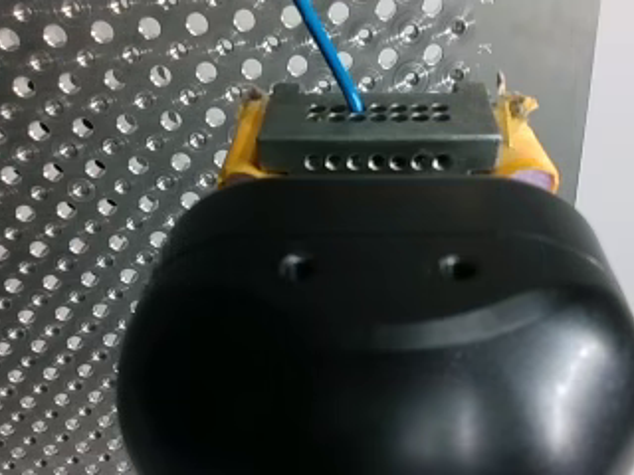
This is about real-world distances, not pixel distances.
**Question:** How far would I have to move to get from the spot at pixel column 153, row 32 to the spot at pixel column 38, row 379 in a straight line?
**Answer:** My estimate is 19 centimeters.

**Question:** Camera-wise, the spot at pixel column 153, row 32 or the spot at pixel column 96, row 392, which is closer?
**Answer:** The spot at pixel column 153, row 32 is nearer the lens.

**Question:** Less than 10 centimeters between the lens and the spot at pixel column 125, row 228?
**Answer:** no

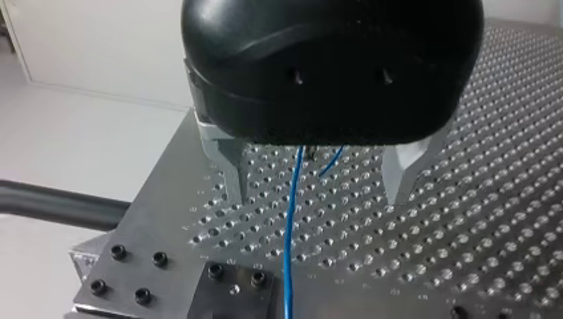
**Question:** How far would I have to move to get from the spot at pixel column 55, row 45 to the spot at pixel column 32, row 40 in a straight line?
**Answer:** My estimate is 9 centimeters.

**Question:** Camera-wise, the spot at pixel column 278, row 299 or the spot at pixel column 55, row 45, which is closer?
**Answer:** The spot at pixel column 278, row 299 is nearer the lens.

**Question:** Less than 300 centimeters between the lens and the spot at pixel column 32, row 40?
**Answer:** yes

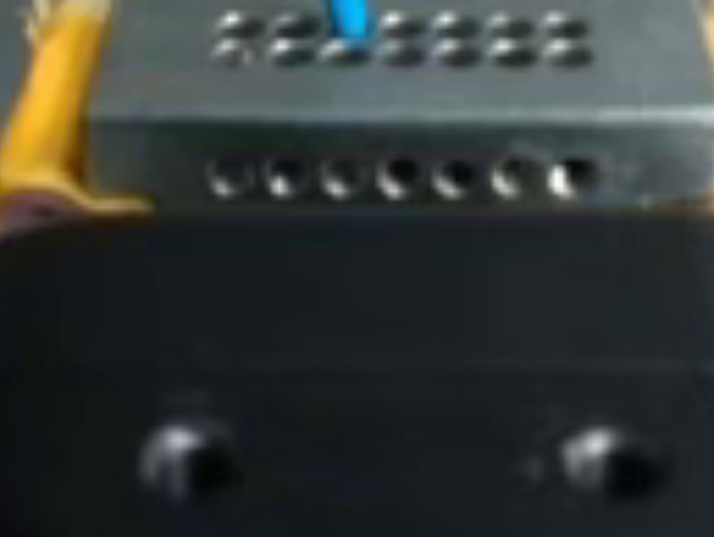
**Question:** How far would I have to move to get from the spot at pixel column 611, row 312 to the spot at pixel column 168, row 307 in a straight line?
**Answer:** My estimate is 2 centimeters.

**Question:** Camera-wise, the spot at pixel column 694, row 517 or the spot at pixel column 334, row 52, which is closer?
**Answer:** The spot at pixel column 694, row 517 is nearer the lens.

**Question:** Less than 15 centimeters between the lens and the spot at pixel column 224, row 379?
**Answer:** yes

